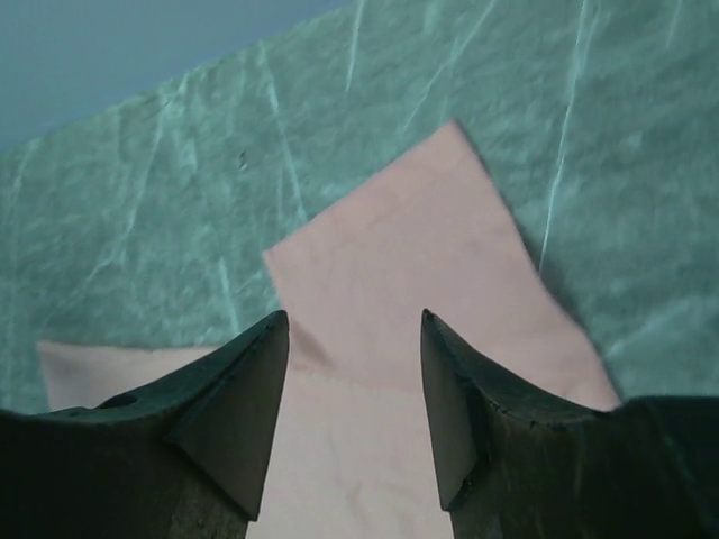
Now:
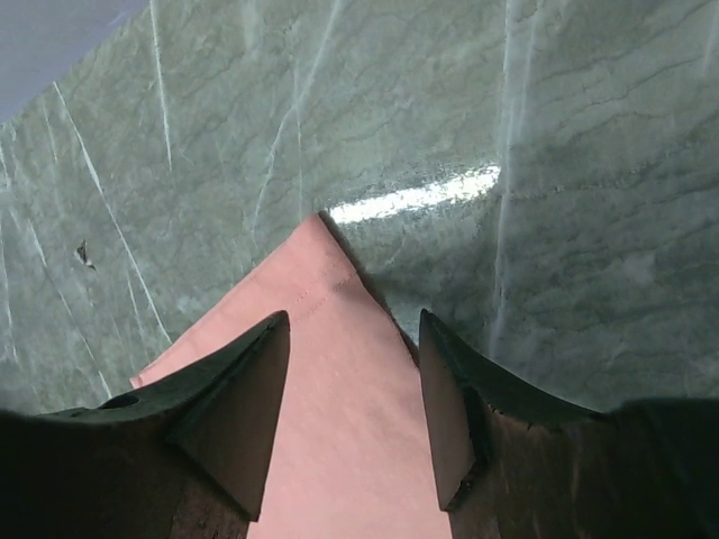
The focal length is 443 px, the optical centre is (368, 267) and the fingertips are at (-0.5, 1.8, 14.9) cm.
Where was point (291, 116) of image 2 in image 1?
[448, 64]
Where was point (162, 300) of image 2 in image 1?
[309, 188]
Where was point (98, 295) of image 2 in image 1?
[244, 192]
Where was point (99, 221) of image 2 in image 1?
[266, 135]
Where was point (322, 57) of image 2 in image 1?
[475, 33]
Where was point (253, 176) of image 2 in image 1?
[411, 100]
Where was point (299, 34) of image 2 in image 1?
[462, 21]
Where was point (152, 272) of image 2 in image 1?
[306, 168]
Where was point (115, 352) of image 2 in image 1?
[244, 237]
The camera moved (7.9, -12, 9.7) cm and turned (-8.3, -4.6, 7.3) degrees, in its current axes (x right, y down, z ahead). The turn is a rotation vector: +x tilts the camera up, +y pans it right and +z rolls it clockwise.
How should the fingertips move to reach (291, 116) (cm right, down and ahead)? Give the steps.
In image 1: (448, 64)
Lens distortion: small
With the camera's turn undone = (448, 64) rotated by (8.3, 4.6, -7.3) degrees = (460, -36)
Shift in x = 460 - 291 = 169 px
Pixels from centre = 460 - 368 = 92 px
Depth = (focal length * move right - pixels from centre * move ahead) / shift = (443 * 7.9 - 92 * 9.7) / 169 = (3499.7 - 892.4) / 169 = 2607.3 / 169 = 15.4 cm
Right of the camera = (x - centre x) * depth / focal length = (291 - 368) * 15.4 / 443 = -2.7 cm
Down from the camera = (y - centre y) * depth / focal length = (116 - 267) * 15.4 / 443 = -5.2 cm
Offset = (right, down, depth) - fingertips = (-2.7, -5.2, 15.4) - (-0.5, 1.8, 14.9) = (-2.2, -7.0, 0.5) cm
Would the fingertips close on that exact spot? no
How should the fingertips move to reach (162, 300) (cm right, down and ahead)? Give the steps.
In image 1: (309, 188)
Lens distortion: small
With the camera's turn undone = (309, 188) rotated by (8.3, 4.6, -7.3) degrees = (329, 127)
Shift in y = 127 - 300 = -173 px
Pixels from centre = 127 - 267 = -140 px
Depth = (focal length * move down - pixels from centre * move ahead) / shift = (443 * (-12) - (-140) * 9.7) / (-173) = (-5316 - (-1358)) / (-173) = -3958 / (-173) = 22.9 cm
Right of the camera = (x - centre x) * depth / focal length = (162 - 368) * 22.9 / 443 = -10.6 cm
Down from the camera = (y - centre y) * depth / focal length = (300 - 267) * 22.9 / 443 = 1.7 cm
Offset = (right, down, depth) - fingertips = (-10.6, 1.7, 22.9) - (-0.5, 1.8, 14.9) = (-10.1, -0.1, 8.0) cm
Would the fingertips close on that exact spot? no
